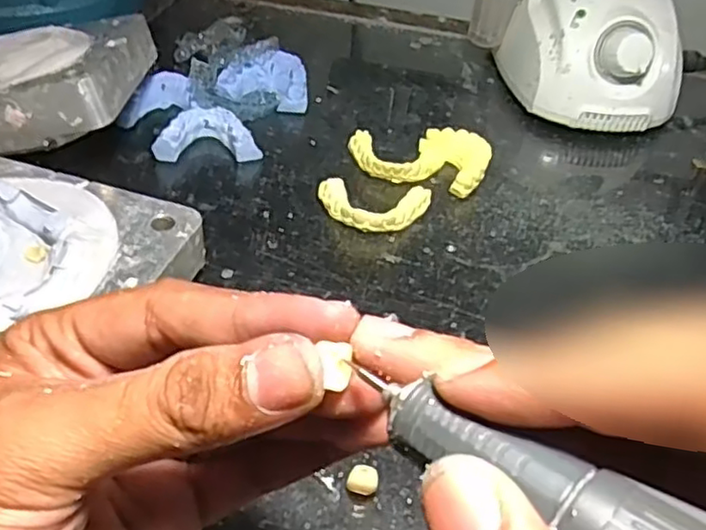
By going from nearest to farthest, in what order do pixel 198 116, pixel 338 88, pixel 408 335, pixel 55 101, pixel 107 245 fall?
pixel 408 335
pixel 107 245
pixel 55 101
pixel 198 116
pixel 338 88

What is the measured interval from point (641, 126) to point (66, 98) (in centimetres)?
34.8

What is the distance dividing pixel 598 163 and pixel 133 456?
375 mm

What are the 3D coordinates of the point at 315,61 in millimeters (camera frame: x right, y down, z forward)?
(-28, -151, 500)

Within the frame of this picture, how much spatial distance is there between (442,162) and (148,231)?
18.8cm

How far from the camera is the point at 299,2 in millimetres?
585

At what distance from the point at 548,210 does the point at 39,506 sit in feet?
1.046

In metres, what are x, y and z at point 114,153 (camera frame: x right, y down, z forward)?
(-0.141, -0.066, 0.400)

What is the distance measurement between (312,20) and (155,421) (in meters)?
0.481

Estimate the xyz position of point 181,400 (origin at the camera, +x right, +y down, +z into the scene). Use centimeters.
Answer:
(-3.6, 2.8, 14.1)

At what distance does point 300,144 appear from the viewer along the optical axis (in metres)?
0.421

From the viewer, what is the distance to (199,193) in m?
0.376

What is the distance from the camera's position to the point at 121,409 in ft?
0.459

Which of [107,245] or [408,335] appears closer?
[408,335]

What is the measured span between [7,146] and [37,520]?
256 millimetres

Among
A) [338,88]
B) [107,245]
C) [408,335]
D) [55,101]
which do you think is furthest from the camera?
[338,88]

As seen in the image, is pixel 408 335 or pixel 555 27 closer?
pixel 408 335

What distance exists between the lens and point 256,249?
1.136ft

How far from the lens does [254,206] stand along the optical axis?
37.1 cm

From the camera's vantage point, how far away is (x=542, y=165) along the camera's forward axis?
1.395 feet

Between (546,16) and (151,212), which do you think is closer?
(151,212)

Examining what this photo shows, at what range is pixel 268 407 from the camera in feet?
0.459

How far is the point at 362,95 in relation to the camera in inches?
18.63
